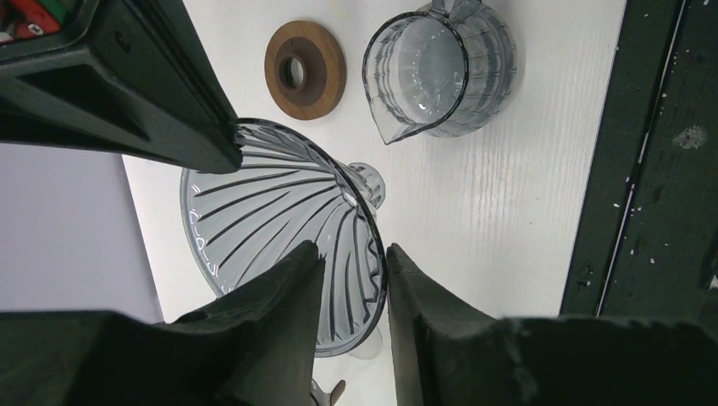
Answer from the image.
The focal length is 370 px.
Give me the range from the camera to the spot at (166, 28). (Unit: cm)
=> 11.3 cm
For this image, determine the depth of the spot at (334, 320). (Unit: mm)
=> 165 mm
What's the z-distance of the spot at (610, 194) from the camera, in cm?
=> 29.4 cm
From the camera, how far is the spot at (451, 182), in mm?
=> 356 mm
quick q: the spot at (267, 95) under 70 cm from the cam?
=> yes
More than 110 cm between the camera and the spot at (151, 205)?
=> no
